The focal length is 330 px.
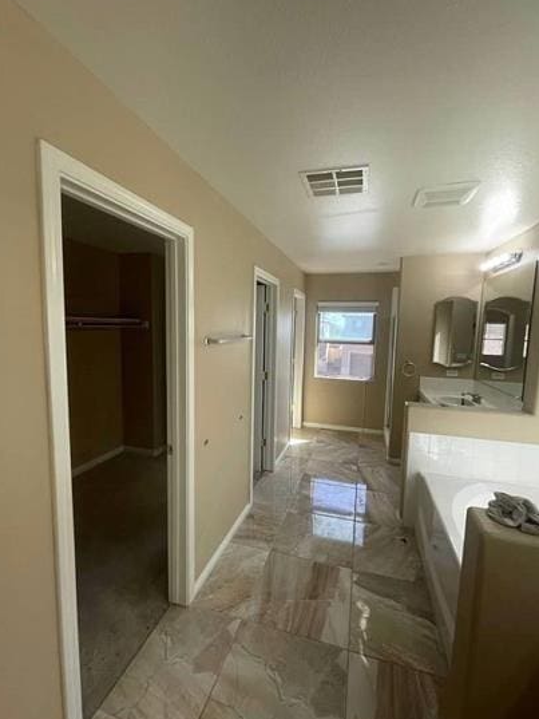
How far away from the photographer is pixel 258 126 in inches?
54.2

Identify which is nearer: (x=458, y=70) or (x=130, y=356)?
(x=458, y=70)

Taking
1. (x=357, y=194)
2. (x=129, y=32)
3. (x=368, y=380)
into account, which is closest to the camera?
(x=129, y=32)

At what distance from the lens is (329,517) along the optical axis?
2.88 meters

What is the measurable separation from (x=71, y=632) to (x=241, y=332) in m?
1.88

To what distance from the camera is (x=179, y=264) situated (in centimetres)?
171

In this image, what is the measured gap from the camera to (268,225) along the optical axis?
2.75m

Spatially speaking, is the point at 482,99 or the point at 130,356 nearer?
the point at 482,99

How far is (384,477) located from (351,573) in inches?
64.6

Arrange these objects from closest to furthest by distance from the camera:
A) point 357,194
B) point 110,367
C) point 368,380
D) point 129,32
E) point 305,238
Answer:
point 129,32 < point 357,194 < point 305,238 < point 110,367 < point 368,380

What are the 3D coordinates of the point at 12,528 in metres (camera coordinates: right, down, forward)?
(-0.72, 0.47, 0.93)

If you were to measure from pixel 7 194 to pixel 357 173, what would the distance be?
1.57 metres

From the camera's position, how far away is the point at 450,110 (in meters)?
1.25

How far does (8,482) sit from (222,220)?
1.78 m

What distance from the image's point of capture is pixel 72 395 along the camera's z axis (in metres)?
3.43

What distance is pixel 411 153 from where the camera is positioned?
1.57 m

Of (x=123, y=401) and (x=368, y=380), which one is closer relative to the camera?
(x=123, y=401)

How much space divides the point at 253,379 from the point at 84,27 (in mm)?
2308

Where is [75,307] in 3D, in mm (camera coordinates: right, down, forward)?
(-2001, -538, 3426)

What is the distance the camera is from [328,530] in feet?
8.82

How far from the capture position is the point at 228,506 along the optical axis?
8.20 ft

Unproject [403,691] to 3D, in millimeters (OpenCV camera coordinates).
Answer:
(598, 1484, 1504)

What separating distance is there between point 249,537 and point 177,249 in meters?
2.16
